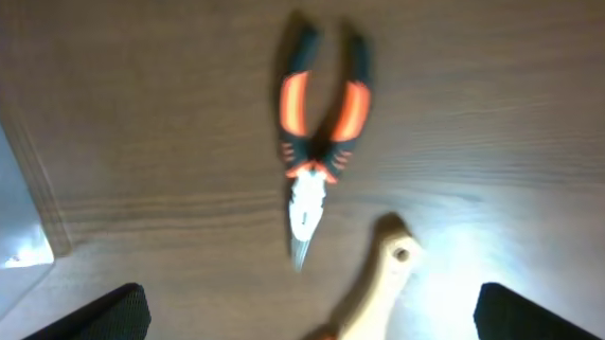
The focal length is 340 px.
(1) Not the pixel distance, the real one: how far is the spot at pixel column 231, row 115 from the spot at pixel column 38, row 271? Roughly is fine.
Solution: 206 millimeters
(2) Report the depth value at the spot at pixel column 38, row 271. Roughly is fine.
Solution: 274 millimeters
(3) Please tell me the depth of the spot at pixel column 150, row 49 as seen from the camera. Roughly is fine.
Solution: 214 millimeters
